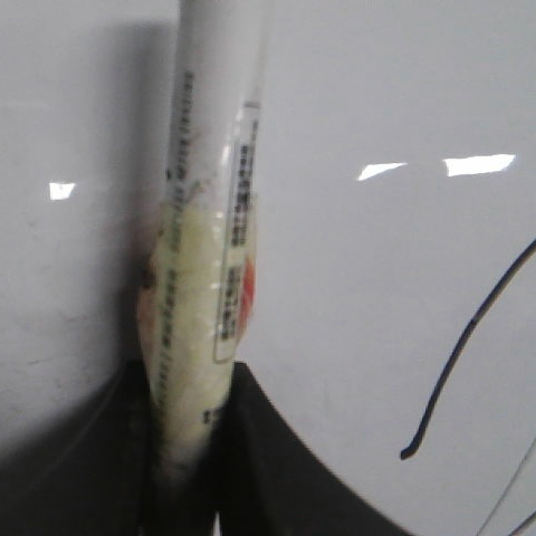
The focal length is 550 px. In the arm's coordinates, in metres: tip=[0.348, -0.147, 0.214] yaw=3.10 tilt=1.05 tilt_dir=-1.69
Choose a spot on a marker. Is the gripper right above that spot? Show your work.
Marker: pixel (203, 223)
Spot straight below the gripper: (185, 402)
Offset right in the picture ≈ -0.007 m (measured in the arm's xy plane; from this camera angle, the point appears right of the landing spot)
Offset up in the picture ≈ 0.005 m
Picture right, in the arm's axes = (cos(yaw), sin(yaw)) = (cos(3.10), sin(3.10)) = (-0.999, 0.042)
Picture up, in the arm's axes = (-sin(yaw), cos(yaw)) = (-0.042, -0.999)
Move = offset right × picture right + offset up × picture up = -0.007 × (-0.999, 0.042) + 0.005 × (-0.042, -0.999) = (0.007, -0.005) m
Target = tip + move = (0.348, -0.147) + (0.007, -0.005) = (0.355, -0.152) m
Distance to move = √(0.007² + (-0.005)²) = 0.009 m
Lined up (within 0.02 m)? 0.009 < 0.02, so yes
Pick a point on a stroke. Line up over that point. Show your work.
Stroke: pixel (461, 344)
Spot straight below the gripper: (185, 402)
Offset right in the picture ≈ 0.067 m
Offset up in the picture ≈ 0.020 m
Picture right, in the arm's axes = (cos(yaw), sin(yaw)) = (cos(3.10), sin(3.10)) = (-0.999, 0.042)
Picture up, in the arm's axes = (-sin(yaw), cos(yaw)) = (-0.042, -0.999)
Move = offset right × picture right + offset up × picture up = 0.067 × (-0.999, 0.042) + 0.020 × (-0.042, -0.999) = (-0.068, -0.017) m
Target = tip + move = (0.348, -0.147) + (-0.068, -0.017) = (0.280, -0.164) m
Distance to move = √((-0.068)² + (-0.017)²) = 0.070 m
Lined up to begin with (within 0.02 m)? 0.070 ≥ 0.02, so no
